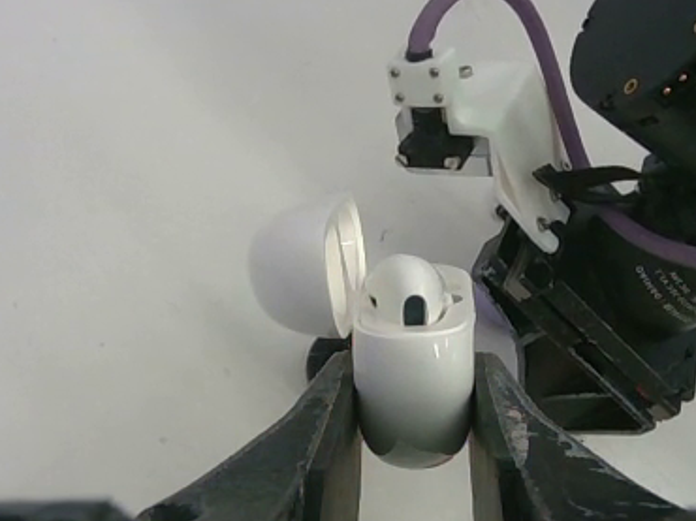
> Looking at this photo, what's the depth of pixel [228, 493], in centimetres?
around 8.3cm
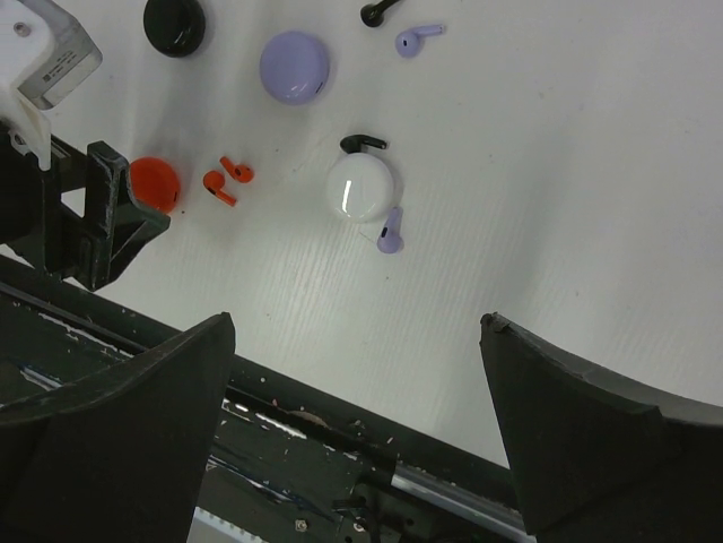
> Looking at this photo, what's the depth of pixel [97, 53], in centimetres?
around 21.9cm
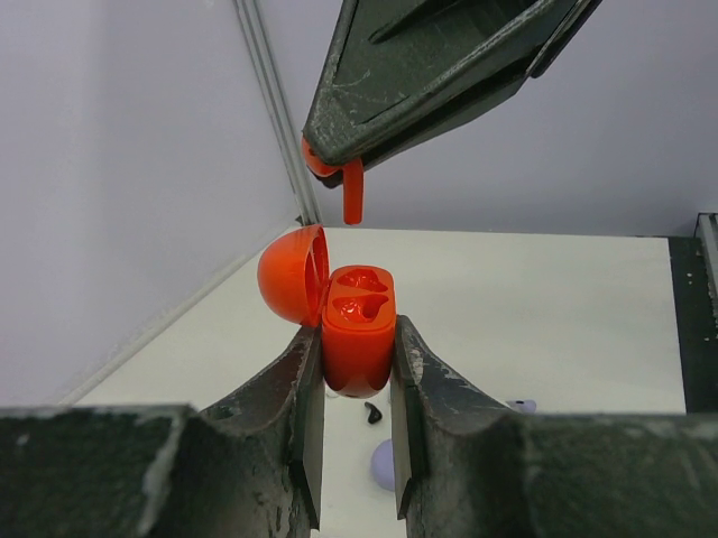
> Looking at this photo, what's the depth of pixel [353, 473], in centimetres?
around 41.5cm
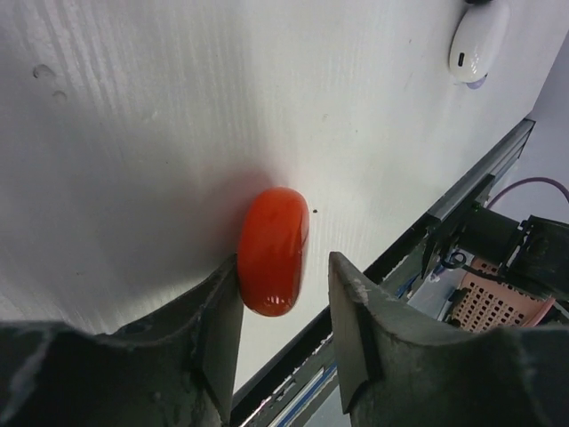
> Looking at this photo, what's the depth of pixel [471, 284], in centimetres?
around 82.1cm
